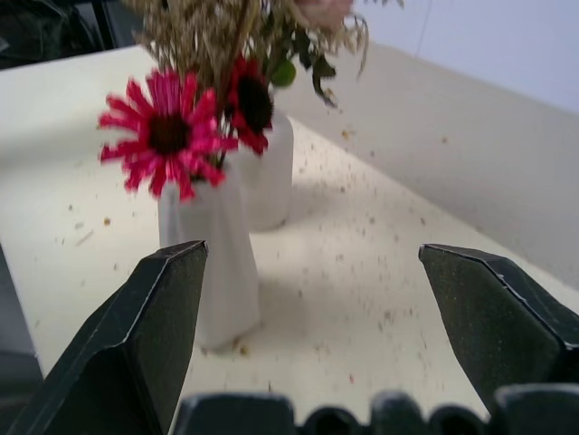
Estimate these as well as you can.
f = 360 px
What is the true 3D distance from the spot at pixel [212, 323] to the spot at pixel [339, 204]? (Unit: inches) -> 8.3
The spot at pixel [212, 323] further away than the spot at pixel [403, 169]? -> Nope
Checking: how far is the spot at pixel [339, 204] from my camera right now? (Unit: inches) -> 15.7
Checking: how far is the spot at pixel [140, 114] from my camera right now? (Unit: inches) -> 5.6
